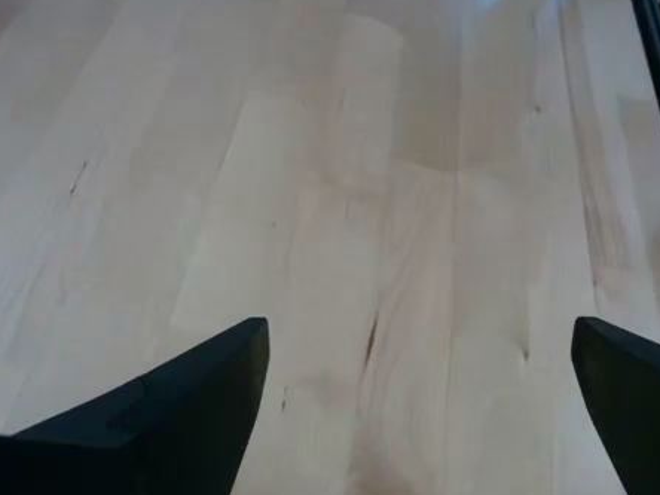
Operator: distance camera pixel column 525, row 205
Use cm.
Robot: ~30.7 cm.
Operator: distance camera pixel column 292, row 345
Use cm.
Robot: ~23.7 cm.
Operator: distance camera pixel column 33, row 222
Use cm.
Robot: ~24.4 cm.
